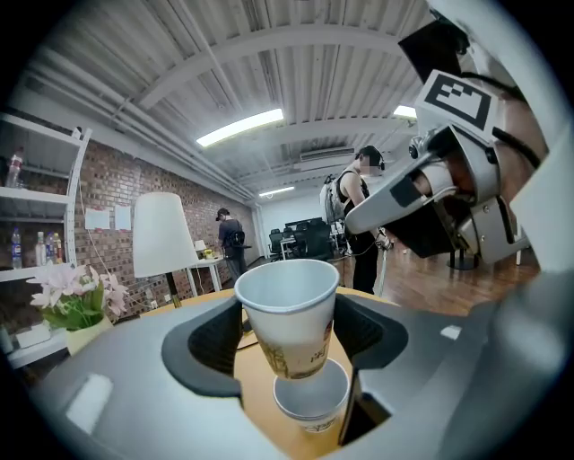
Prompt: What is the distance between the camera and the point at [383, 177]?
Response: It's 13.9 ft away.

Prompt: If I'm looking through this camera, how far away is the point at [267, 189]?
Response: It's 16.6 ft away.

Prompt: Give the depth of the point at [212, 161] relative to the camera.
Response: Maybe 7.9 ft.

